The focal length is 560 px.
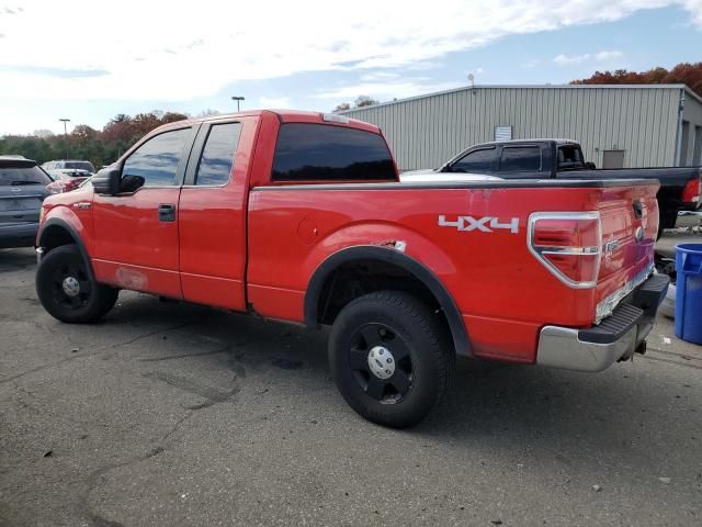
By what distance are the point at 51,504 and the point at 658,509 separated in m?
2.87

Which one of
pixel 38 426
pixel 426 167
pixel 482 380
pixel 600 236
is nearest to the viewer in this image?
pixel 600 236

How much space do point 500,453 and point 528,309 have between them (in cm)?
92

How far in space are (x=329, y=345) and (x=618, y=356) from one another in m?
1.66

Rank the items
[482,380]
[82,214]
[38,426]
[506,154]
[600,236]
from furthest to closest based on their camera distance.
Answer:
[506,154] > [82,214] > [482,380] > [38,426] > [600,236]

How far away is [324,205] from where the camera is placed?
138 inches

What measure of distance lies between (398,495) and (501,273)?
3.96 ft

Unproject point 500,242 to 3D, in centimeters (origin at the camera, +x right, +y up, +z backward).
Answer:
(75, 11, -282)

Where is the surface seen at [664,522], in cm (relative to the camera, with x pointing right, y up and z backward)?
(141, -117, -254)

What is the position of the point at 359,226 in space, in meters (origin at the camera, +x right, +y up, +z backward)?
(0.05, 0.22, -3.36)

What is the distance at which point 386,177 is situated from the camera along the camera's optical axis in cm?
509

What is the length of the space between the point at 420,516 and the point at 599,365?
111cm

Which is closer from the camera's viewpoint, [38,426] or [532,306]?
[532,306]

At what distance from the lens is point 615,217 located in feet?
9.91

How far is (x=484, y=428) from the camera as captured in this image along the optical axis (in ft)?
11.4

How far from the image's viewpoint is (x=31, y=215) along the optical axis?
29.2ft

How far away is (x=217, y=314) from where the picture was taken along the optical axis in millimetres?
6070

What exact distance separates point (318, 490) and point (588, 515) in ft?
4.18

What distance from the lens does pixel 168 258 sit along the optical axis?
177 inches

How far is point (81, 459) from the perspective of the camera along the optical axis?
3.09 meters

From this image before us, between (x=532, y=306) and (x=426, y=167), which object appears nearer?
(x=532, y=306)

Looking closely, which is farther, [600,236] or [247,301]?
[247,301]

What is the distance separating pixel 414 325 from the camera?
3168 mm
